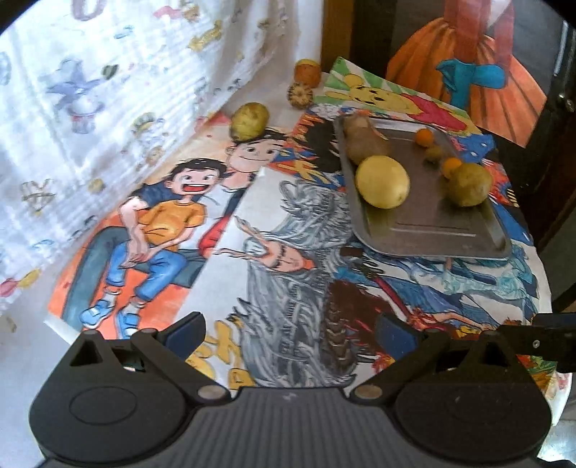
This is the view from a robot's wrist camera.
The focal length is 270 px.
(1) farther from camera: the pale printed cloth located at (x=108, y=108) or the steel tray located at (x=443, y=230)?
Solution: The steel tray.
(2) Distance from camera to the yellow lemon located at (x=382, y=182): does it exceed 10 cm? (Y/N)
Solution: Y
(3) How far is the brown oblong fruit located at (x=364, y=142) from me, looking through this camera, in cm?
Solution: It's about 28.7 cm away.
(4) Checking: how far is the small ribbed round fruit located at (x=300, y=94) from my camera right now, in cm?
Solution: Around 41.3 cm.
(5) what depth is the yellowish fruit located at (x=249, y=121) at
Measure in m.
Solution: 0.334 m.
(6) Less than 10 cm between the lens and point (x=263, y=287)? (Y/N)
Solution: N
